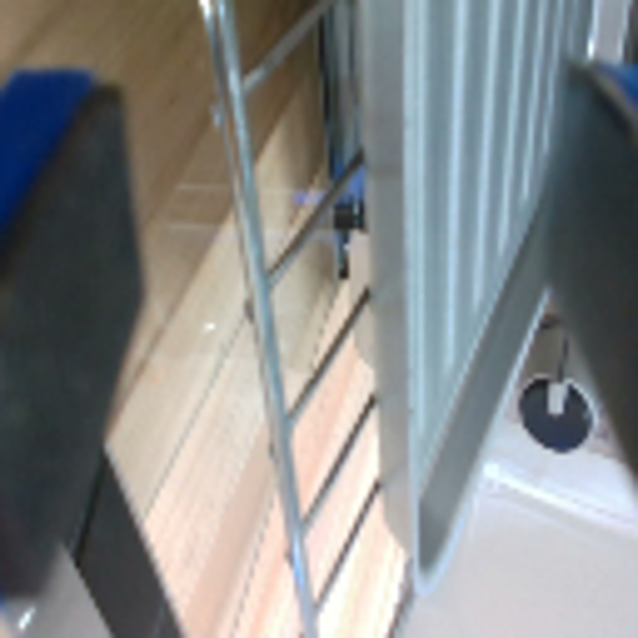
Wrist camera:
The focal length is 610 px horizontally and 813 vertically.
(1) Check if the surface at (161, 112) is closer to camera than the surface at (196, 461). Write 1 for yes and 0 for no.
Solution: 1
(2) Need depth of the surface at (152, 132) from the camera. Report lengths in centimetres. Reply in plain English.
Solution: The depth is 17.3 centimetres.
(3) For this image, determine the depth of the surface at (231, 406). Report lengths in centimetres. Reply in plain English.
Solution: About 24.0 centimetres from the camera.
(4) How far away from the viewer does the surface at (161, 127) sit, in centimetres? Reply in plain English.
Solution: 17.7 centimetres, roughly.
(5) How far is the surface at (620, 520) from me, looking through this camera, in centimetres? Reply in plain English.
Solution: 70.8 centimetres.
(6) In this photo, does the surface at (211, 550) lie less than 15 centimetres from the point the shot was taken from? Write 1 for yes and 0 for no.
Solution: 0
